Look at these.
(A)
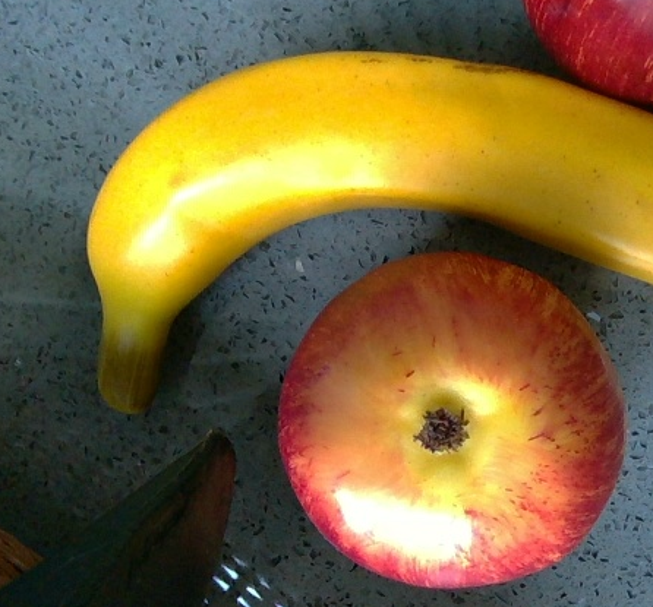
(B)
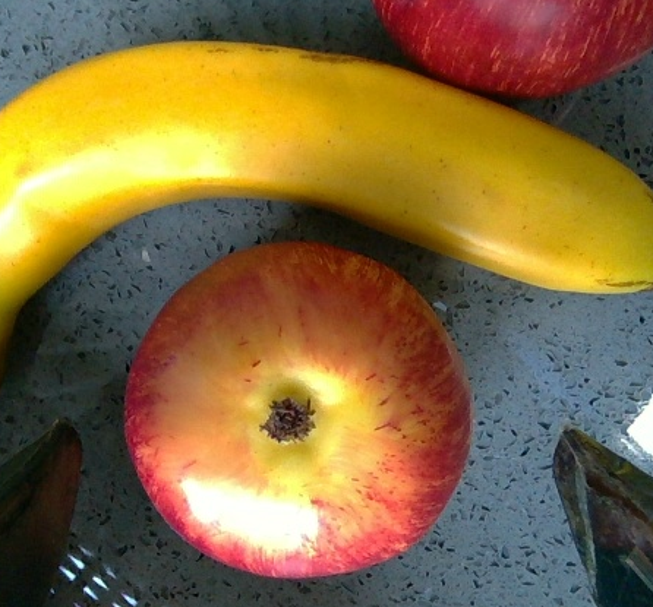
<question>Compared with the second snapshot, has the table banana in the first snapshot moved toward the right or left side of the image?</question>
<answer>Right.</answer>
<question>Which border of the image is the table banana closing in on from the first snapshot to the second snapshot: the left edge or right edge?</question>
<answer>Left edge.</answer>
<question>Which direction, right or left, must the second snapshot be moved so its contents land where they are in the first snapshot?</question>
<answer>Right.</answer>
